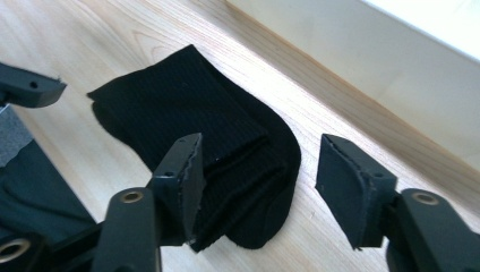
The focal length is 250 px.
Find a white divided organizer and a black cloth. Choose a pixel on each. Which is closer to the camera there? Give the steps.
White divided organizer: at (413, 74), depth: about 12.0 cm
Black cloth: at (176, 99), depth: about 18.0 cm
Compare the depths: 12.0 < 18.0
Closer to the camera: white divided organizer
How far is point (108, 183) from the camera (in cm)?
18.7
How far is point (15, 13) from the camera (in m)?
0.263
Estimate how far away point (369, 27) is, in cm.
11.6
